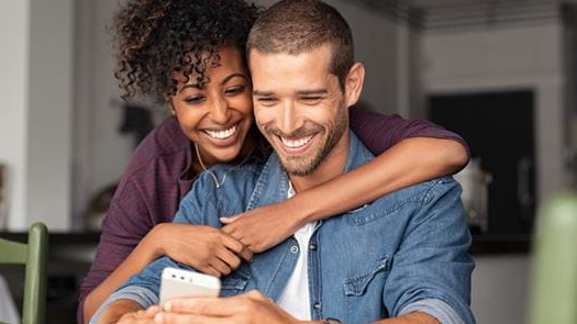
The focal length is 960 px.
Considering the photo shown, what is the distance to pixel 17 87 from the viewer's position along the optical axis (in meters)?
5.31

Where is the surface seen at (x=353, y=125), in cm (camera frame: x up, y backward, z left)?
(8, -198, -13)

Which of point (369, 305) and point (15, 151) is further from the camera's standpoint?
point (15, 151)

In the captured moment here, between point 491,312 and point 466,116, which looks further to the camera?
point 466,116

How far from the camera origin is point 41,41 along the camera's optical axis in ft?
17.6

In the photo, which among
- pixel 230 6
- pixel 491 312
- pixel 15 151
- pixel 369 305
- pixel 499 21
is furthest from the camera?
pixel 499 21

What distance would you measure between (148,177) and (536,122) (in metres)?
8.64

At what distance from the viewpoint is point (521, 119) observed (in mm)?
10430

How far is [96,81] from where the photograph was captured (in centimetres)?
600

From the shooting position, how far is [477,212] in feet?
12.8

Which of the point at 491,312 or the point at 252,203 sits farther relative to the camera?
the point at 491,312

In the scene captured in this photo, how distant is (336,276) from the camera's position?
167 centimetres

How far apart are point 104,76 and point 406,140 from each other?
4.49 m

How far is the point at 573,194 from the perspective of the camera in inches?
22.5

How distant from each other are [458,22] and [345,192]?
915cm

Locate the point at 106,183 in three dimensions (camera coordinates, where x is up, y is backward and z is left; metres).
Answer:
(-0.14, -6.08, 1.16)

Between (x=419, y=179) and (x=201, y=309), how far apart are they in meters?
0.65

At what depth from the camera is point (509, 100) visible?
1048 centimetres

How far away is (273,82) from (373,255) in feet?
1.13

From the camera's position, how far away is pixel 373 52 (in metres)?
9.67

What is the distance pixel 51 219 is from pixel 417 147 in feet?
13.3

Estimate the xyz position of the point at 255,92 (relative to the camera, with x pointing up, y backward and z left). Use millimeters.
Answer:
(120, -1662, 57)

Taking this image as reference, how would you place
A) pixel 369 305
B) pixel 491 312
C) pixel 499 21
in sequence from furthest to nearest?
pixel 499 21 > pixel 491 312 > pixel 369 305
